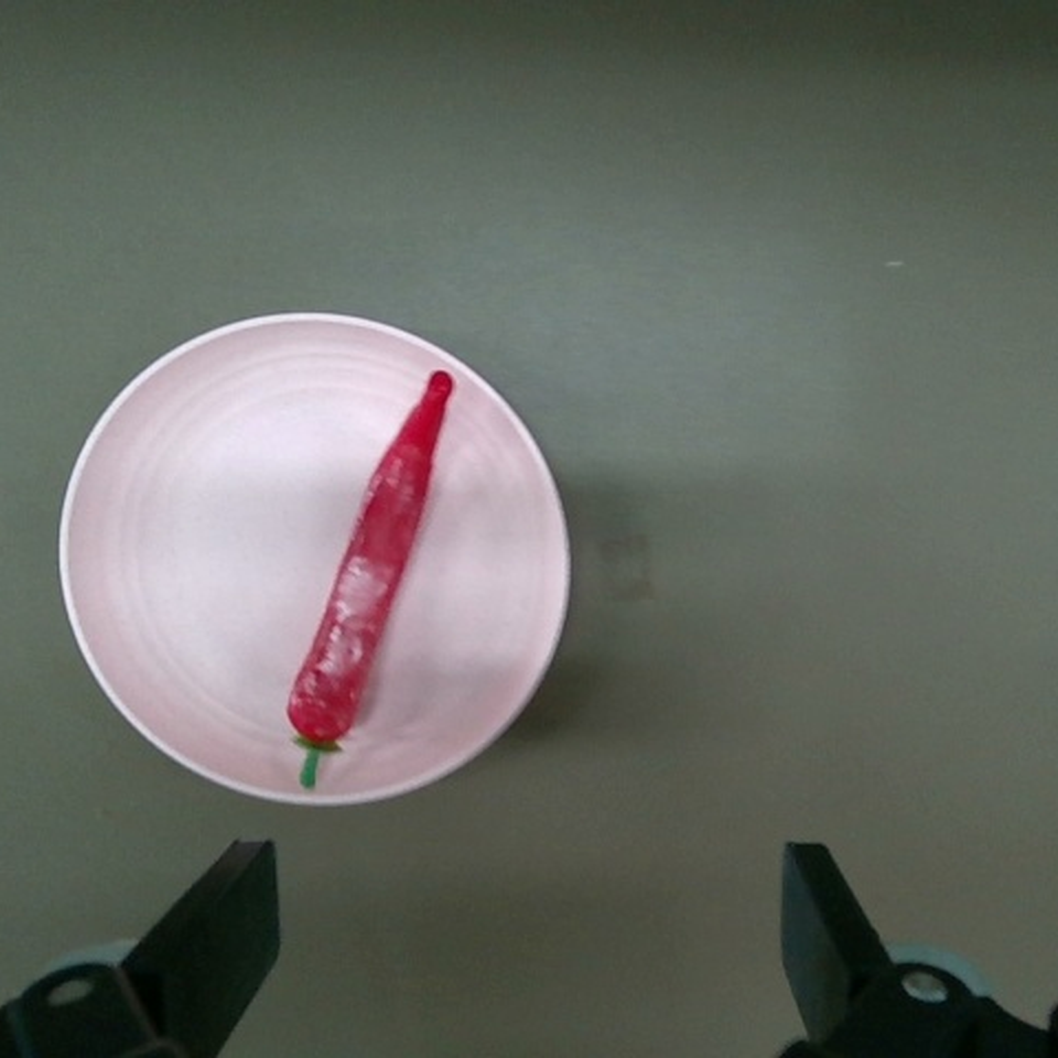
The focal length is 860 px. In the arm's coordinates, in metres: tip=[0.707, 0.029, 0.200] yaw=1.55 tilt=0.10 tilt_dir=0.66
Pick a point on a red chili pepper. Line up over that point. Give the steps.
Red chili pepper: at (327, 693)
Where the gripper would land: (531, 611)
Error right in the picture ≈ -0.082 m
Error up in the picture ≈ -0.027 m
Picture right, in the arm's axes = (cos(yaw), sin(yaw)) = (cos(1.55), sin(1.55)) = (0.021, 1.000)
Picture up, in the arm's axes = (-sin(yaw), cos(yaw)) = (-1.000, 0.021)
Move = error right × picture right + error up × picture up = -0.082 × (0.021, 1.000) + (-0.027) × (-1.000, 0.021) = (0.025, -0.083) m
Goal = tip + move = (0.707, 0.029) + (0.025, -0.083) = (0.732, -0.054) m
Distance to move = √(0.025² + (-0.083)²) = 0.087 m
Lined up already (within 0.02 m)? 0.087 ≥ 0.02, so no
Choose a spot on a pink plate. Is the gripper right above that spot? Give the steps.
Pink plate: at (219, 474)
Where the gripper would land: (531, 611)
Error right in the picture ≈ -0.125 m
Error up in the picture ≈ 0.059 m
Picture right, in the arm's axes = (cos(yaw), sin(yaw)) = (cos(1.55), sin(1.55)) = (0.021, 1.000)
Picture up, in the arm's axes = (-sin(yaw), cos(yaw)) = (-1.000, 0.021)
Move = error right × picture right + error up × picture up = -0.125 × (0.021, 1.000) + 0.059 × (-1.000, 0.021) = (-0.062, -0.124) m
Goal = tip + move = (0.707, 0.029) + (-0.062, -0.124) = (0.645, -0.095) m
Distance to move = √((-0.062)² + (-0.124)²) = 0.139 m
Lined up (within 0.02 m)? 0.139 ≥ 0.02, so no
